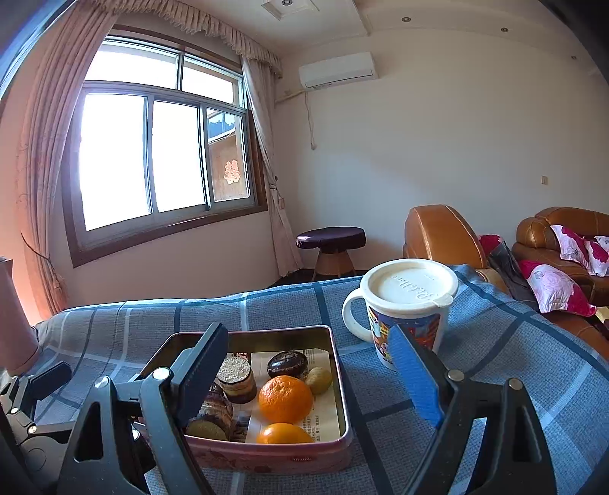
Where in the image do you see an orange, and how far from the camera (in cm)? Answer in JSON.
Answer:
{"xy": [286, 398], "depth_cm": 16.9}

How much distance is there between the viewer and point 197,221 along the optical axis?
4.997 feet

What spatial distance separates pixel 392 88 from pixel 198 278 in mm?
2499

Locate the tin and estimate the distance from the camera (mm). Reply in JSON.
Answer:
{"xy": [274, 459], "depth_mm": 114}

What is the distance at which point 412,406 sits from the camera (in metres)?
0.172

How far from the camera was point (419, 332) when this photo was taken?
18.6cm

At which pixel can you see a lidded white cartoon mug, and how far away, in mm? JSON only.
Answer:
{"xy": [411, 300], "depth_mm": 195}

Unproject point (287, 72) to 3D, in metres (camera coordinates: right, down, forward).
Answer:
(-0.221, -2.212, 2.050)

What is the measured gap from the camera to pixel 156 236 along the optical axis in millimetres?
1219

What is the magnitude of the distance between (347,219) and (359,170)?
53.2cm

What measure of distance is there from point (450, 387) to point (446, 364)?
7.19 inches

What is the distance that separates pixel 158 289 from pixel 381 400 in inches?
56.85

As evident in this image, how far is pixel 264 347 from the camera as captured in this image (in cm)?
26.4

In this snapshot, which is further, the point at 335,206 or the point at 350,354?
the point at 335,206

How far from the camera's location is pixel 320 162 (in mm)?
2301

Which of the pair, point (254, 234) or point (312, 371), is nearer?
point (312, 371)

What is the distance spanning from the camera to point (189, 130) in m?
1.472

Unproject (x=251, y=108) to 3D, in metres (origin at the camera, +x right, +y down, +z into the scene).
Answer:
(-0.543, -1.518, 1.898)

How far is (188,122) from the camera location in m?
1.449

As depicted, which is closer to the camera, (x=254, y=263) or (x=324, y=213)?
(x=254, y=263)
